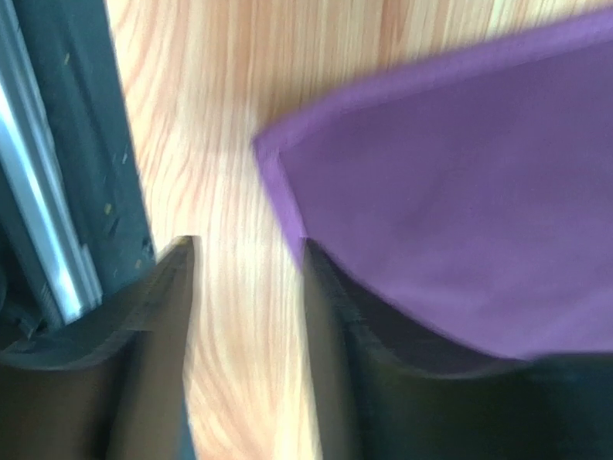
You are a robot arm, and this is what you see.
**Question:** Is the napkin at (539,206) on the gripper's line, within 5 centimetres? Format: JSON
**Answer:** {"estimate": false}

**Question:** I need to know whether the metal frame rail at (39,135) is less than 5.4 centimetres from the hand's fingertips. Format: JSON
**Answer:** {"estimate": false}

